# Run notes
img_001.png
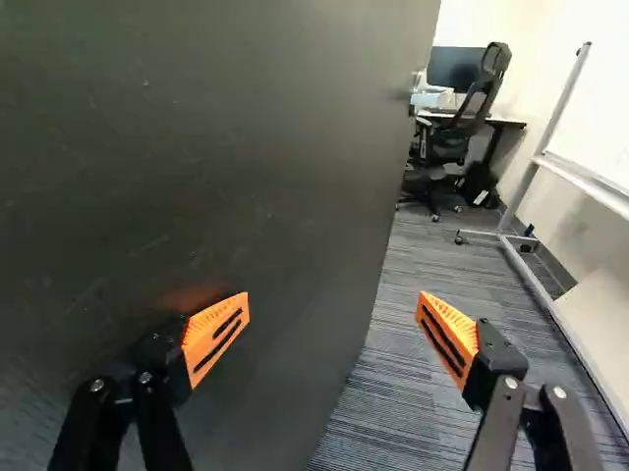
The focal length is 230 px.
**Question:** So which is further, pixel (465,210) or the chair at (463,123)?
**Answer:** Pixel (465,210) lies farther out.

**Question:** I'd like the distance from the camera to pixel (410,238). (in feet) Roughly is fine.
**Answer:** 6 ft or so.

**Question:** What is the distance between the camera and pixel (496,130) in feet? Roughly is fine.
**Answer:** It's roughly 8 ft from the lens.

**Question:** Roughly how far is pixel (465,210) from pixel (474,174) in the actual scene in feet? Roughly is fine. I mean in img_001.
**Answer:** Straight line: 2 ft.

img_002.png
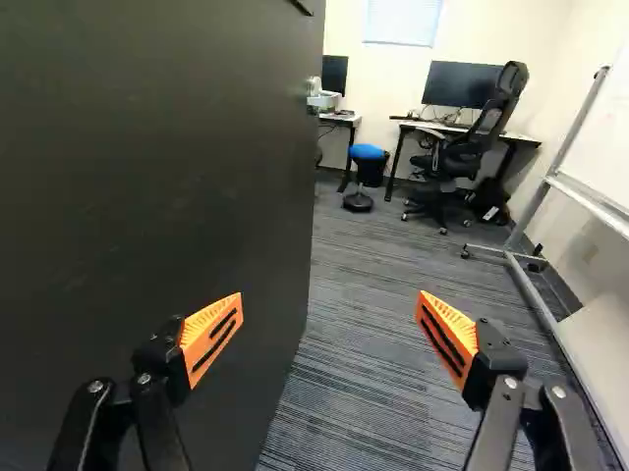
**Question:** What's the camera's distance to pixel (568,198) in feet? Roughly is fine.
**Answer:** 5 ft or so.

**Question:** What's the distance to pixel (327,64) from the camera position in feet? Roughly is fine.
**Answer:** It's about 8 ft away.

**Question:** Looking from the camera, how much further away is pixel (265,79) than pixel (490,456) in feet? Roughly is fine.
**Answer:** Depth difference is 1 ft.

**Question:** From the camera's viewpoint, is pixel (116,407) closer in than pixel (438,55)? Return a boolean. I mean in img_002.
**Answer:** True

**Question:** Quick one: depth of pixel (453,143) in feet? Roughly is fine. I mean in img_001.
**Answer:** I'd say 6 ft.

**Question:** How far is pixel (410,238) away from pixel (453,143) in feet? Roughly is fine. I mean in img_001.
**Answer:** About 3 ft, straight-line.

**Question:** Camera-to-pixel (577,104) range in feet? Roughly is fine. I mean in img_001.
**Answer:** The depth is 4 ft.

